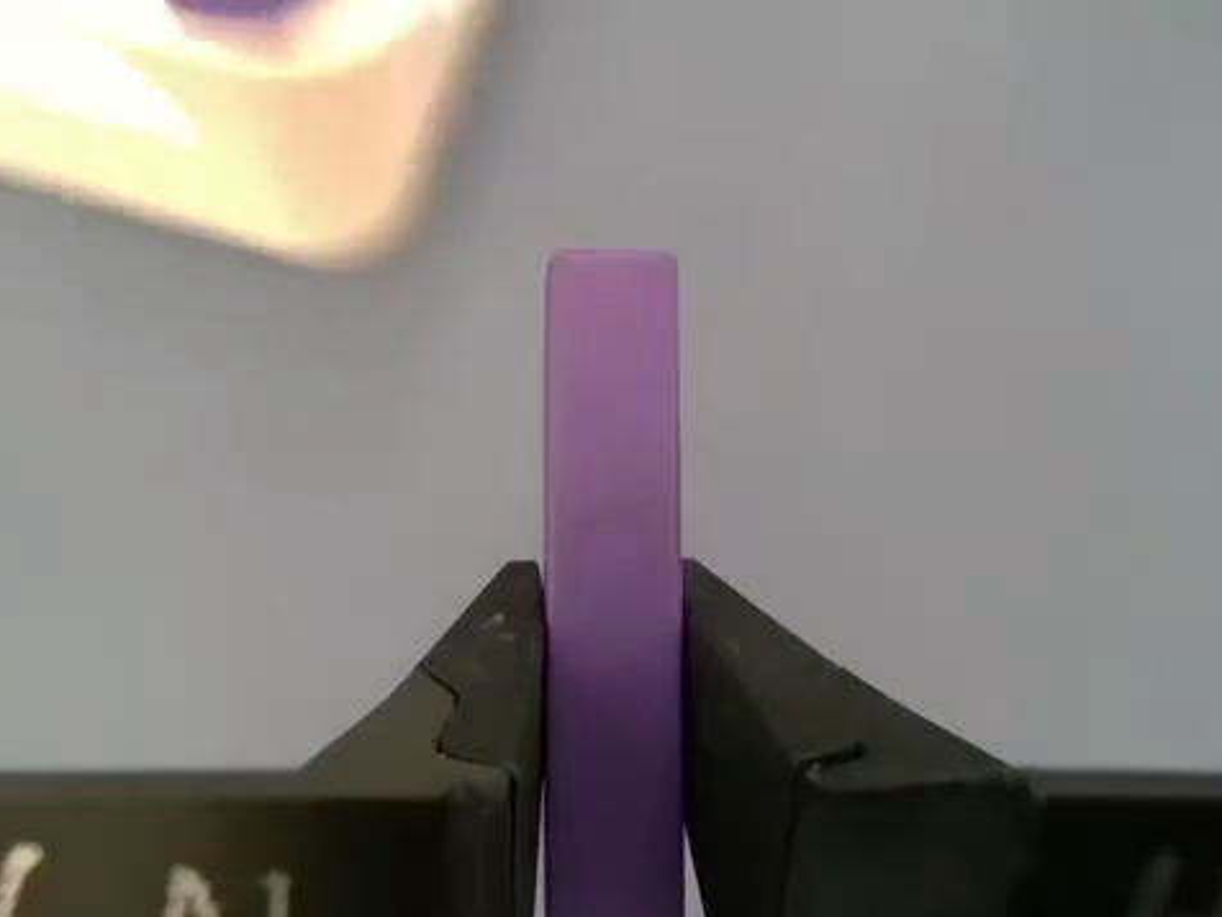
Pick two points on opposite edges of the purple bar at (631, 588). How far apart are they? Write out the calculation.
Actual size ≈ 1.3 cm
Opposite edges: (548, 588), (679, 588)
Size in the image = 679 - 548 = 131 px
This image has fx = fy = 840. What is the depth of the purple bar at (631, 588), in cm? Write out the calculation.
Depth = focal length * actual size / size in the image = 840 * 1.3 / 131 = 8.3 cm
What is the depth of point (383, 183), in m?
0.179
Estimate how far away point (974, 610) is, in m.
0.188
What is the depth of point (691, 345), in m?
0.201
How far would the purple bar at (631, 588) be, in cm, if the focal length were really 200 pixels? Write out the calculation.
Depth = focal length * actual size / size in the image = 200 * 1.3 / 131 = 2.0 cm
